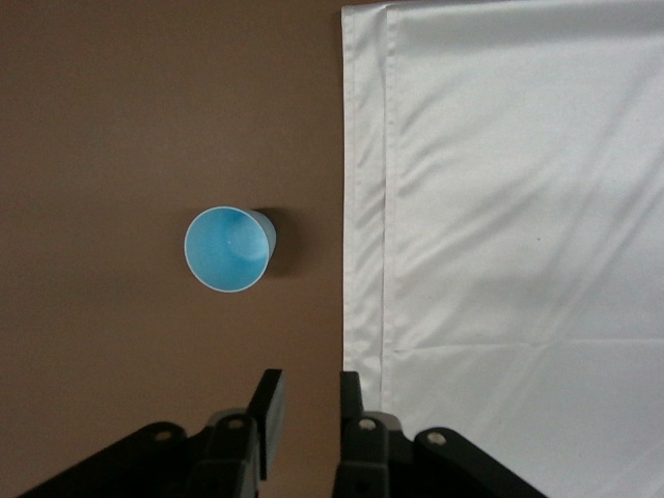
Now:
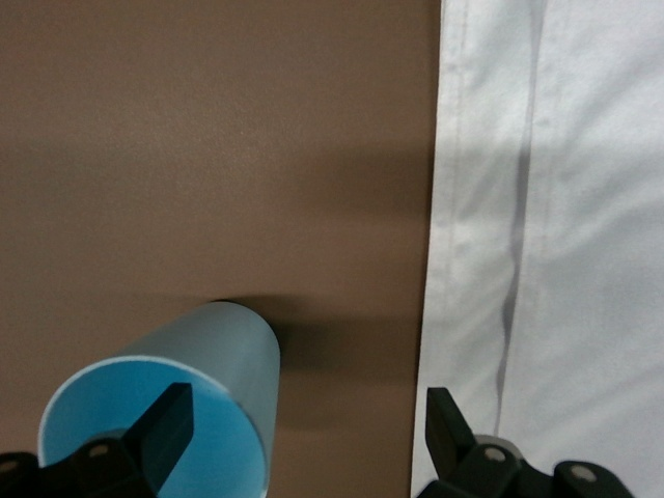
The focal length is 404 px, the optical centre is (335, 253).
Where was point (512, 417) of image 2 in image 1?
[391, 268]
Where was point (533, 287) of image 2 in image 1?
[395, 200]
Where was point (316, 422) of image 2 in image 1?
[294, 273]
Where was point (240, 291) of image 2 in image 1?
[256, 205]
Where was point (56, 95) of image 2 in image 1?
[174, 116]
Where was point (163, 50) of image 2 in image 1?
[222, 94]
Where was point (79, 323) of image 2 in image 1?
[179, 224]
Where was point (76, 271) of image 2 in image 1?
[179, 198]
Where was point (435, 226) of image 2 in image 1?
[346, 172]
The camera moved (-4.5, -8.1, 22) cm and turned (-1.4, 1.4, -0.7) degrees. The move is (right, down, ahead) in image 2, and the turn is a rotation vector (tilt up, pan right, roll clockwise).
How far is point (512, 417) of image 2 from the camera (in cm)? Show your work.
Same point in image 1: (391, 268)
Lens distortion: small
Corrected for the turn = (391, 268) rotated by (1.4, -1.4, 0.7) degrees = (381, 259)
Shift in y = 259 - 417 = -158 px
Pixels from centre = 259 - 253 = 6 px
Depth = (focal length * move down - pixels from centre * move ahead) / shift = (404 * (-8.1) - 6 * 22) / (-158) = (-3272.4 - 132) / (-158) = -3404.4 / (-158) = 21.5 cm
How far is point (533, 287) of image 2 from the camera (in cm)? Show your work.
Same point in image 1: (395, 200)
Lens distortion: small
Corrected for the turn = (395, 200) rotated by (1.4, -1.4, 0.7) degrees = (386, 191)
Shift in x = 386 - 533 = -147 px
Pixels from centre = 386 - 335 = 51 px
Depth = (focal length * move right - pixels from centre * move ahead) / shift = (404 * (-4.5) - 51 * 22) / (-147) = (-1818 - 1122) / (-147) = -2940 / (-147) = 20.0 cm
